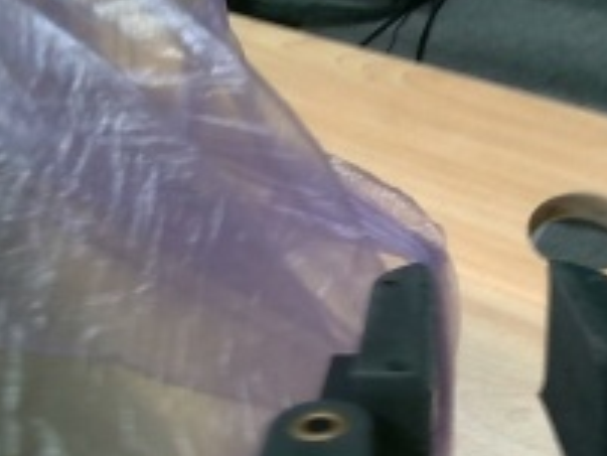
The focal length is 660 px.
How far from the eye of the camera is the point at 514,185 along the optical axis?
1.025 feet

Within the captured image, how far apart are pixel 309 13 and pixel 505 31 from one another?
49.5 cm

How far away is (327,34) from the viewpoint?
1.657m

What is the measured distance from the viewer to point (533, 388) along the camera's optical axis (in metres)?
0.238

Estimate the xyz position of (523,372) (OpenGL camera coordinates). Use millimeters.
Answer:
(86, -57, -243)

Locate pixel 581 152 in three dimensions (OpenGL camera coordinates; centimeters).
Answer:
(14.2, 3.9, -31.9)

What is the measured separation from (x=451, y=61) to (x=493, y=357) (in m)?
1.355

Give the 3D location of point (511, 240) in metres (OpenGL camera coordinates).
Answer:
(0.095, -0.005, -0.290)

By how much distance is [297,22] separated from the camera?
5.558 feet

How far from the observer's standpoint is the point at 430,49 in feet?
5.117

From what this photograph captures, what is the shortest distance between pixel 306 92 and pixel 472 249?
159 mm

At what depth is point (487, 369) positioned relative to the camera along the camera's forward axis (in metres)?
0.248

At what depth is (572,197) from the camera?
300mm

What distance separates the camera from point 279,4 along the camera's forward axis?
1.725 metres

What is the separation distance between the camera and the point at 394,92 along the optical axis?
0.384 metres

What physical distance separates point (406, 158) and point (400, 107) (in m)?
0.044

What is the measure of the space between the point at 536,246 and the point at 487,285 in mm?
34
